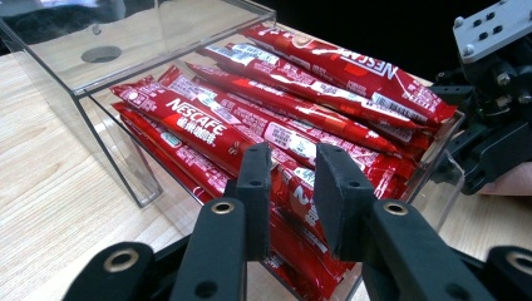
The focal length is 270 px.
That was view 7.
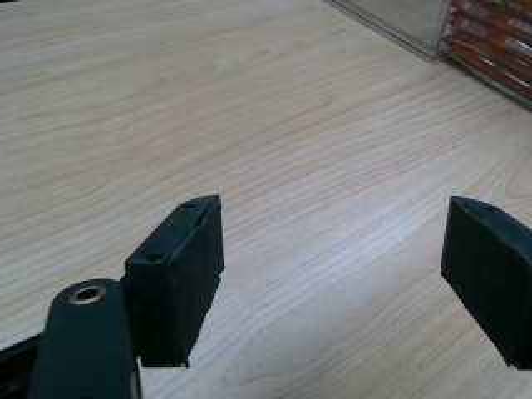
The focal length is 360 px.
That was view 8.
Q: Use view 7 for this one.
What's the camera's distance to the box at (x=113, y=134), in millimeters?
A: Estimated at 162 mm.
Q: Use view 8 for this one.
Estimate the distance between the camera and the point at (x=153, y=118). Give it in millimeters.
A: It's roughly 250 mm from the lens.
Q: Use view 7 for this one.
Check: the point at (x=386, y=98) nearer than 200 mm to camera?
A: yes
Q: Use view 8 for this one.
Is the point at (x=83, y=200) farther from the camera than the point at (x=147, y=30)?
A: no
